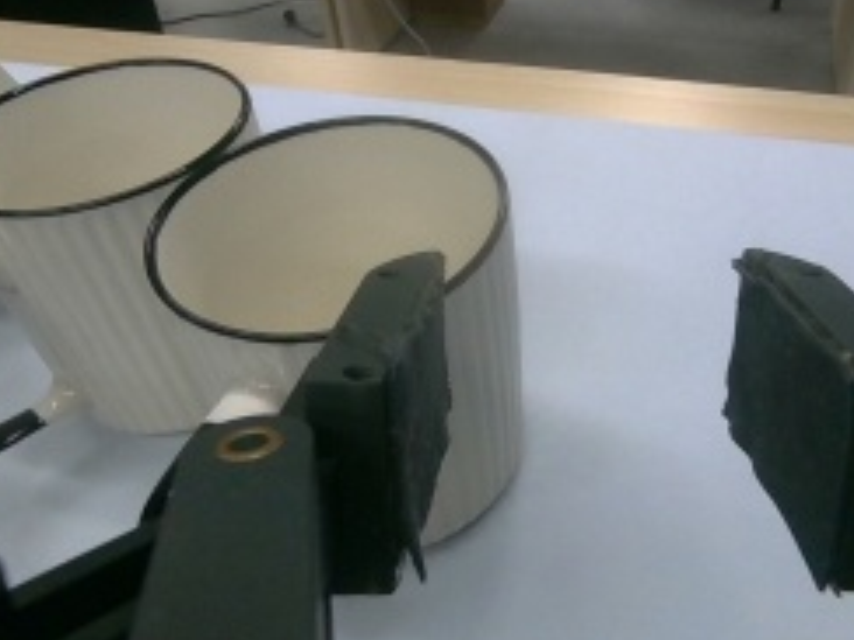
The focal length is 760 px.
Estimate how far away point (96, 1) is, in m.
1.43
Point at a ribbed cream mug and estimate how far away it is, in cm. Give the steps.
Position in the image: (57, 166)
Edge pixels: (11, 442), (64, 75)
Size in the image = √((64 − 11)² + (442 − 75)²) = 371 px
Actual size ≈ 11.5 cm
Depth = focal length × actual size ÷ size in the image = 760 × 11.5 ÷ 371 = 23.6 cm
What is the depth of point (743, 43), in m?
2.01
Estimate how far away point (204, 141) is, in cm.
25.5
